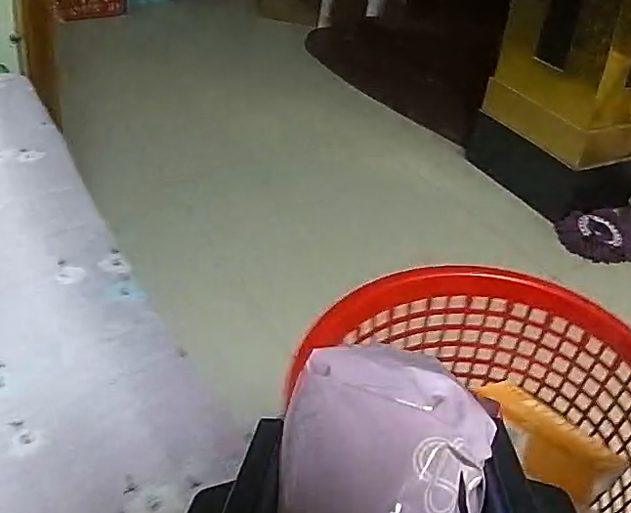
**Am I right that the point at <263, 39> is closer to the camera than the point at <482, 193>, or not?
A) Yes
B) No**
B

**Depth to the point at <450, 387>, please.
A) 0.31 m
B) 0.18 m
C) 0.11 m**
C

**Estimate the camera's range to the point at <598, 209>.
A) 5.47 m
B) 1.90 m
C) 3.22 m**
B

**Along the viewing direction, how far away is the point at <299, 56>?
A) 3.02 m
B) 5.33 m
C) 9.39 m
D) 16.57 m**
A

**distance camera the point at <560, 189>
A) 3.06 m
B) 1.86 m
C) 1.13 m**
B

